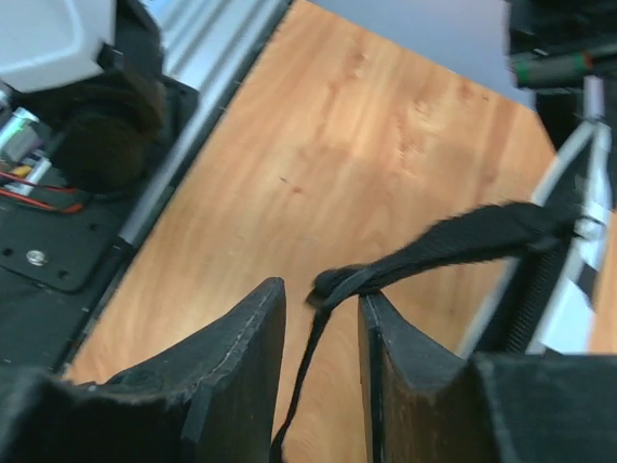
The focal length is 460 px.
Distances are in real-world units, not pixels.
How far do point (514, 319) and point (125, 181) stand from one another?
28.9 centimetres

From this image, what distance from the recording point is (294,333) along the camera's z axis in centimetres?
35.8

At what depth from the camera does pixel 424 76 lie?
0.49 meters

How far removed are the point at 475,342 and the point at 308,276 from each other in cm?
23.0

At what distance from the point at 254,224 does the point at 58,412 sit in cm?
34.6

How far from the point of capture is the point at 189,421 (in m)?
0.06

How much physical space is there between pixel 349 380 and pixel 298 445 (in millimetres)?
59

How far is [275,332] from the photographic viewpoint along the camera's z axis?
0.435ft

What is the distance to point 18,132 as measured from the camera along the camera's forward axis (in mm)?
377

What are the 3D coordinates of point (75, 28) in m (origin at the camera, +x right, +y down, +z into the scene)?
(-0.106, -0.092, 0.218)

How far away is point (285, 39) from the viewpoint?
0.47 meters

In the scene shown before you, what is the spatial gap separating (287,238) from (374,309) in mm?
278

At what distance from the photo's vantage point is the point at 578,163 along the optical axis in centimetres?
16.4

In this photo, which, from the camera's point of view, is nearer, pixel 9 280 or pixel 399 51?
pixel 9 280

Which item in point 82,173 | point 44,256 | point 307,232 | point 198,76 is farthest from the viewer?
point 198,76

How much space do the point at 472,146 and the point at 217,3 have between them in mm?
293

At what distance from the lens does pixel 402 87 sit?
0.48 metres

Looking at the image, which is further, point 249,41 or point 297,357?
point 249,41

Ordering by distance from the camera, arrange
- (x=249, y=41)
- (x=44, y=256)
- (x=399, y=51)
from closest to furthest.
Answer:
1. (x=44, y=256)
2. (x=249, y=41)
3. (x=399, y=51)

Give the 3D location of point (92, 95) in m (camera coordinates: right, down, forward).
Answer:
(-0.112, -0.071, 0.250)

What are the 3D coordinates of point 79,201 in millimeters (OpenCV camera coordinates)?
(-170, -22, 357)

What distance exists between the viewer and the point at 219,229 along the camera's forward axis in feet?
1.24

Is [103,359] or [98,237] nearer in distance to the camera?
[103,359]
